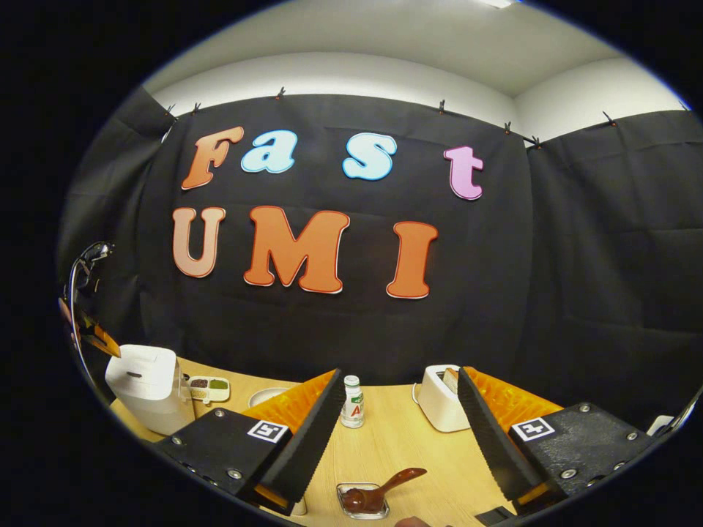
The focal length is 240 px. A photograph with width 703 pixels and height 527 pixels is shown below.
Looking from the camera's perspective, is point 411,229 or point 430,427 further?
point 411,229

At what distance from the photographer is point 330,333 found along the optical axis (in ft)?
2.625

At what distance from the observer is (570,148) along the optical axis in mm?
567

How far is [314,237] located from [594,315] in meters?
1.022

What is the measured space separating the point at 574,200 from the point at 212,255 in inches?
56.76

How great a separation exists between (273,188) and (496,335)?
3.630ft

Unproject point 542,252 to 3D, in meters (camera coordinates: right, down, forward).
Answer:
(0.785, -0.060, 0.737)

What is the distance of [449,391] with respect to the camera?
0.443 meters

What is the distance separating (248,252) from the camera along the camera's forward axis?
78.9cm

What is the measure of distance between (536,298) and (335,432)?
3.019 feet

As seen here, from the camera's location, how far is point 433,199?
0.802m

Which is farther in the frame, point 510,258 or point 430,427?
point 510,258

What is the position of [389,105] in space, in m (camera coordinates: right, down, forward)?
(0.119, -0.789, 0.795)

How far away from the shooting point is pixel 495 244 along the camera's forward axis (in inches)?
31.79

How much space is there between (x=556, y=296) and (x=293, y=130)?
1.276m

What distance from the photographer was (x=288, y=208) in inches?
31.00

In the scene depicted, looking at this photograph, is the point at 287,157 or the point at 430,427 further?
the point at 287,157

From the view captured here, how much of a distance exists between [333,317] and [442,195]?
647 mm

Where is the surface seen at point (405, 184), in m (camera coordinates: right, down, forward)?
(0.187, -0.333, 0.799)

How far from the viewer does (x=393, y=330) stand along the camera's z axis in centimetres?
80.4

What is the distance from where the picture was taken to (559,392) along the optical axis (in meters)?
0.460
